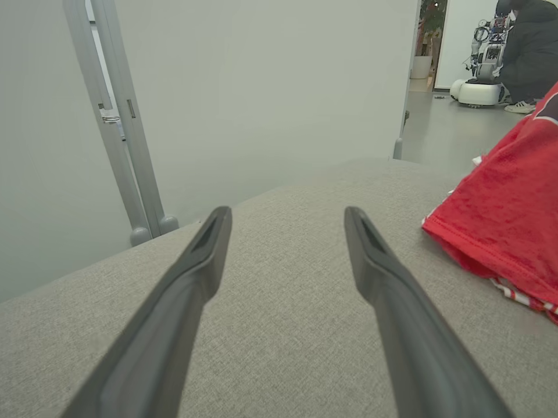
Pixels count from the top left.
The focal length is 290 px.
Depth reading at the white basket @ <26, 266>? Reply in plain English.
I don't see a white basket.
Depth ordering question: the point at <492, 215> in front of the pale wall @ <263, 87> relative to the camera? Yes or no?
yes
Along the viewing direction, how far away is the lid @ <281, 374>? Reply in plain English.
I can't find the lid in this picture.
